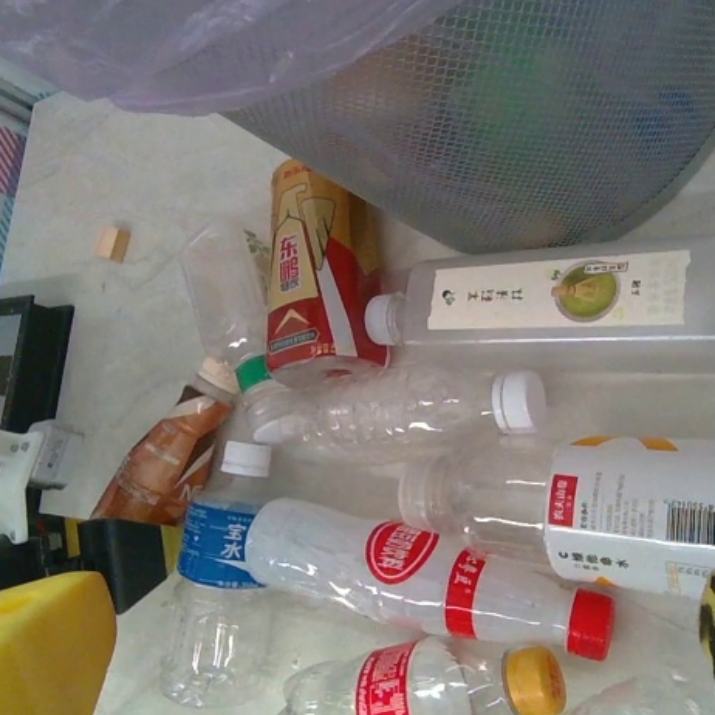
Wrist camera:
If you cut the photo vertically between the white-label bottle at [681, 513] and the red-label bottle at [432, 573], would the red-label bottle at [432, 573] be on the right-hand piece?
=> No
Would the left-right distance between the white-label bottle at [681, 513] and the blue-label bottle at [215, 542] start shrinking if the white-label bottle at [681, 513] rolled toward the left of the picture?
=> Yes
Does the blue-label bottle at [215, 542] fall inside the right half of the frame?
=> No
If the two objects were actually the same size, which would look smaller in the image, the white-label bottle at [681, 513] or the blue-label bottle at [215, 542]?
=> The blue-label bottle
